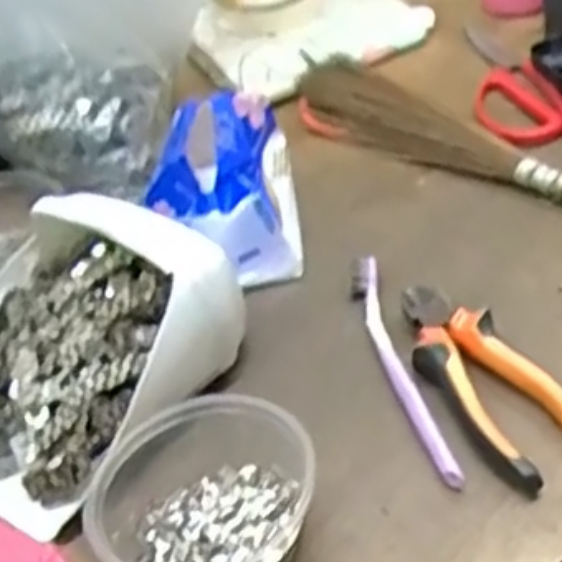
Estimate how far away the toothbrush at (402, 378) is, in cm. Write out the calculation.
Edge pixels: (357, 261), (450, 489)
True span across the view ≈ 13.9 cm
Span in pixels = √((450 − 357)² + (489 − 261)²) = 246 px
Focal length ≈ 980 px
Distance from the camera = focal length × true span ÷ span in pixels = 980 × 13.9 ÷ 246 = 55.4 cm
